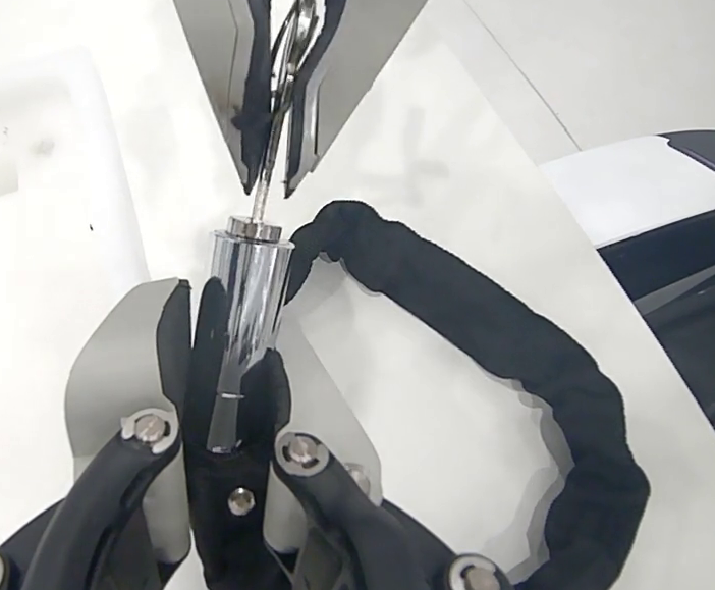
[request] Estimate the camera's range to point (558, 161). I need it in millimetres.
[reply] 706 millimeters or so.
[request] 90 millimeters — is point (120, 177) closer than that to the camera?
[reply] no
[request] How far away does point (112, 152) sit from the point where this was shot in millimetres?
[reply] 224 millimeters.
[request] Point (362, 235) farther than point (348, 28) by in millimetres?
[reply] Approximately 153 millimeters.
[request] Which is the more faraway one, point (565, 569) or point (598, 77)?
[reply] Point (598, 77) is the more distant one.
